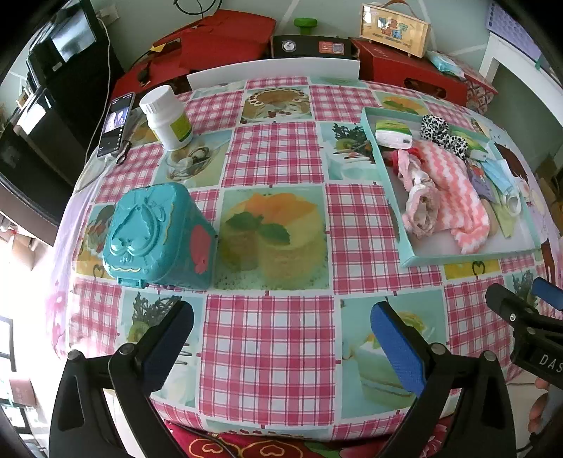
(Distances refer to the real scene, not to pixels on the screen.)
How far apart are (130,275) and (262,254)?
12.5 cm

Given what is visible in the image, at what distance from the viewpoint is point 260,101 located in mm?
320

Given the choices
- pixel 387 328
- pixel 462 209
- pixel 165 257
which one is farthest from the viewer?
pixel 462 209

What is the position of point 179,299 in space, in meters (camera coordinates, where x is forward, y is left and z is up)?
(0.202, 0.104, -0.059)

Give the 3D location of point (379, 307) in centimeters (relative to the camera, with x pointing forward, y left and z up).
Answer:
(9.6, -5.0, -3.3)

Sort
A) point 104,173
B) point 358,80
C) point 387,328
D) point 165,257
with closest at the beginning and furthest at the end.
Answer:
point 387,328 → point 165,257 → point 104,173 → point 358,80

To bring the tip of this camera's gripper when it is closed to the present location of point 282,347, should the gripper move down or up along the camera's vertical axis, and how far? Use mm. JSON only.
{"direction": "down", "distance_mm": 57}

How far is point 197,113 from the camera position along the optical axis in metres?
0.33

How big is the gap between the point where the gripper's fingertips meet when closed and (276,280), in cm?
7.1

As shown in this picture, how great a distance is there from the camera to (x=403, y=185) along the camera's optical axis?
8.81 inches

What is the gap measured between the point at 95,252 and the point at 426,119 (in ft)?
1.76

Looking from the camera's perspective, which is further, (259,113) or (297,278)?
(259,113)

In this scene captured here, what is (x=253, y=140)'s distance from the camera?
0.28 m

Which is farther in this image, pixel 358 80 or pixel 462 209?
pixel 358 80

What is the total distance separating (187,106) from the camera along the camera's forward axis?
1.118ft

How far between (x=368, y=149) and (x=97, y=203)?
1.411 feet

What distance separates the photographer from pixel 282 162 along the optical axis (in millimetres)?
256

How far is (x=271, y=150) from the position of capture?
26.8 centimetres

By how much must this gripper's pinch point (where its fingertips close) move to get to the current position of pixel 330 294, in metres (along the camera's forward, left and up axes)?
(0.060, -0.046, -0.013)

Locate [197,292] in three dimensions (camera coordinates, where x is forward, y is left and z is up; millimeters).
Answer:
(203, 84, -51)

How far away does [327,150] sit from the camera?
0.850 ft

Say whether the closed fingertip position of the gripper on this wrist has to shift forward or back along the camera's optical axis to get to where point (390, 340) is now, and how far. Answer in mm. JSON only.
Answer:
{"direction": "back", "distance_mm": 49}

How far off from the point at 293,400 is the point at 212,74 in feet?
1.97

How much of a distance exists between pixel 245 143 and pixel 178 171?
103 mm

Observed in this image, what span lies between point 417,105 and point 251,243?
414 millimetres

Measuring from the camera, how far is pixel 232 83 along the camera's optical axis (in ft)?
1.17

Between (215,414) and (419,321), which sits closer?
(215,414)
